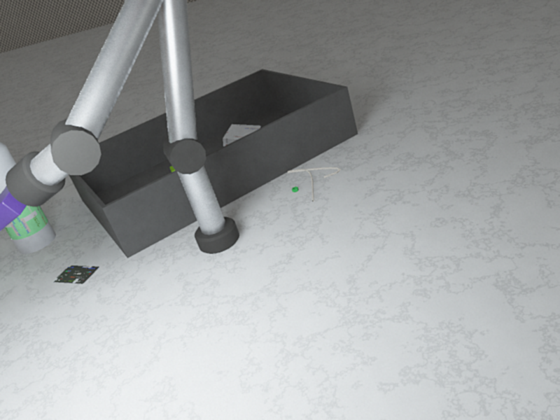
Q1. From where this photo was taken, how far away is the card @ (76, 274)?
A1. 1.13 m

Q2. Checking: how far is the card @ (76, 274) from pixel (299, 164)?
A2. 0.53 m

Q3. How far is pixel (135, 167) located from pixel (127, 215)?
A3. 0.42 m

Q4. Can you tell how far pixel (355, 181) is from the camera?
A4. 1.14 m

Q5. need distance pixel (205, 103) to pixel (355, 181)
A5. 0.58 m

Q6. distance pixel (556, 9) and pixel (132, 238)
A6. 1.45 m

